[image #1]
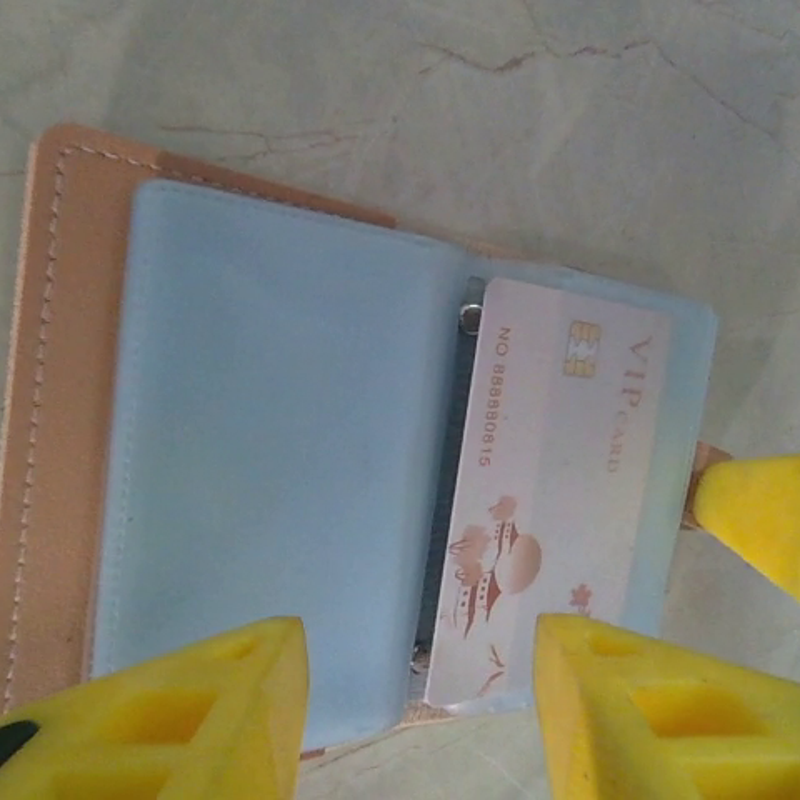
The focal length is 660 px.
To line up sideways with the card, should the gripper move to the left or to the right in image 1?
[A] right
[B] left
A
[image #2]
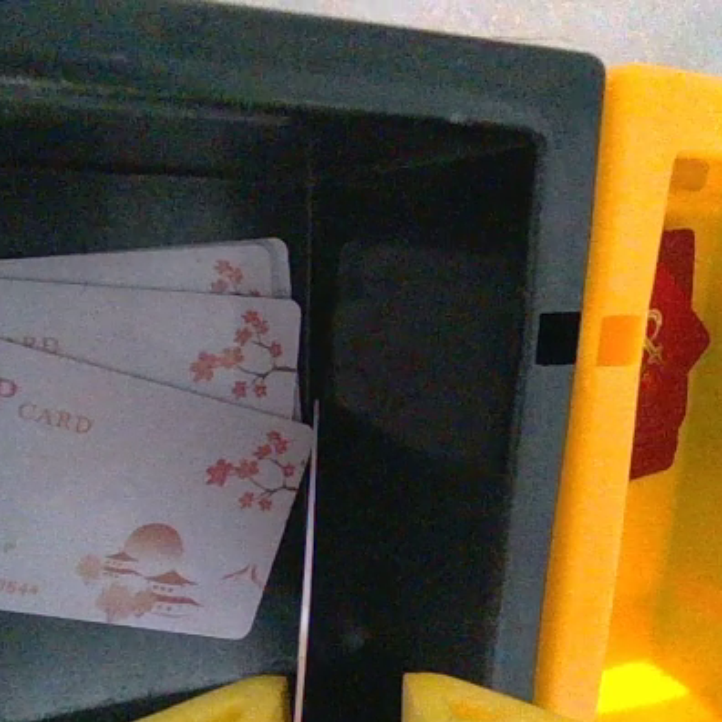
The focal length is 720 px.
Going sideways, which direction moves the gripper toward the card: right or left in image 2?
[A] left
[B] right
A
